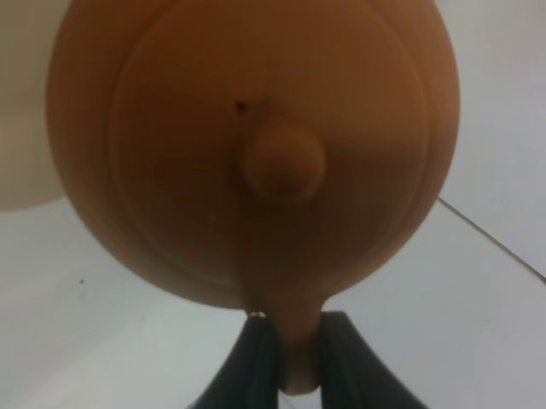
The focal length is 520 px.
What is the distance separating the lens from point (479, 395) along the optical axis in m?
0.503

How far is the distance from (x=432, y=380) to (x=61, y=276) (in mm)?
400

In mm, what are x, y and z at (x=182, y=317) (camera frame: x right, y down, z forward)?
(-80, 97, 449)

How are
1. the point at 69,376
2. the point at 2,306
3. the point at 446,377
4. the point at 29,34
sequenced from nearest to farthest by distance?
the point at 29,34
the point at 2,306
the point at 69,376
the point at 446,377

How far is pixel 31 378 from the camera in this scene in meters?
0.328

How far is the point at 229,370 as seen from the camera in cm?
9.0

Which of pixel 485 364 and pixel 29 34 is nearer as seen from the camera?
pixel 29 34

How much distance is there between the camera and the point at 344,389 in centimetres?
8.7

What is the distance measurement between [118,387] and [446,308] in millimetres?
308

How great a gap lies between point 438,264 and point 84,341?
0.320 metres

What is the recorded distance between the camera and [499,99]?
413 mm

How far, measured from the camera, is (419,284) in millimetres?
515

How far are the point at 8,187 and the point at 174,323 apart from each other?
0.254 metres

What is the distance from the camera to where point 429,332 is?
52.1cm

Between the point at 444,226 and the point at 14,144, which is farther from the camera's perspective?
the point at 444,226

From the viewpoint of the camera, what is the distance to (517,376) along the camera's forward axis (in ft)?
1.543

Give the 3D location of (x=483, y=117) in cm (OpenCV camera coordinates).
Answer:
(17.0, -7.2, 42.7)

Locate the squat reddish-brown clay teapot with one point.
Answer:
[256, 152]
